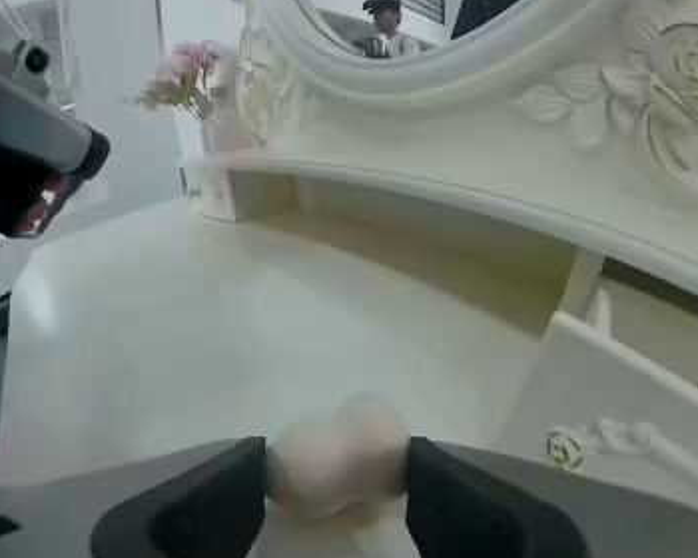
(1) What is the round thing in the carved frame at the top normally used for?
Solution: It is a mirror, used for looking at your reflection.
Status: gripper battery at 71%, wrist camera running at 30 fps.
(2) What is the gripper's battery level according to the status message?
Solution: 71%
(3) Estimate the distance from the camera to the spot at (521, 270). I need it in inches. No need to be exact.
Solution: 10 inches
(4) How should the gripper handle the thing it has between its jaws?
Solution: Hold it with a light squeeze, since it looks soft and could be pressed out of shape.
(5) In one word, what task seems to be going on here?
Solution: Tidying
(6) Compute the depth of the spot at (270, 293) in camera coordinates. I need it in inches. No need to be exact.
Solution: 10 inches
